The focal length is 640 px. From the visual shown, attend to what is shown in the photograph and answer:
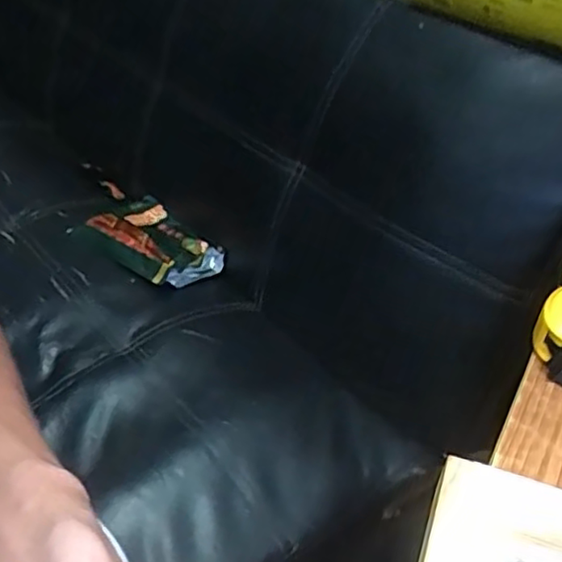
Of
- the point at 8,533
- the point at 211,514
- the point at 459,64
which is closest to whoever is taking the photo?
the point at 8,533

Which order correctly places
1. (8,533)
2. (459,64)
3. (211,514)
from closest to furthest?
1. (8,533)
2. (211,514)
3. (459,64)

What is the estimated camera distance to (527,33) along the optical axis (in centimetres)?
70.7

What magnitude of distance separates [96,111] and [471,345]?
0.991 meters

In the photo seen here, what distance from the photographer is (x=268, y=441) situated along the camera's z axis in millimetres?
771

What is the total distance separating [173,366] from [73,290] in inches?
8.75

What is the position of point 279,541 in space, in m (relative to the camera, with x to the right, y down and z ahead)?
(-0.001, 0.276, 0.662)

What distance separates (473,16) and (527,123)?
0.147 m

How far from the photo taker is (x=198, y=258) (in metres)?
1.007

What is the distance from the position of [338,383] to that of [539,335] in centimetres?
51.4

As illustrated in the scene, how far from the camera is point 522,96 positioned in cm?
72.6

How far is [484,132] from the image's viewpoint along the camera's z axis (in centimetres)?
79.3

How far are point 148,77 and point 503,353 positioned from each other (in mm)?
855

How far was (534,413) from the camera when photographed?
34.1cm

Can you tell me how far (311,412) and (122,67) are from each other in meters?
0.861

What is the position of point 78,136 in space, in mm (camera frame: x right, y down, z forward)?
(-441, -313, 1462)

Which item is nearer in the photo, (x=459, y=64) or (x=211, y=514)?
(x=211, y=514)

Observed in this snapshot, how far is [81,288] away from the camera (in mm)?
941

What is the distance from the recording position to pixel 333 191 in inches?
33.80

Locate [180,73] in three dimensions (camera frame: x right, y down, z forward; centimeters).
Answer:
(-17.9, -37.1, 120.1)

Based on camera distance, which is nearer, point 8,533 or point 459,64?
point 8,533

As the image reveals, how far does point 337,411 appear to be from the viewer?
80.9 centimetres
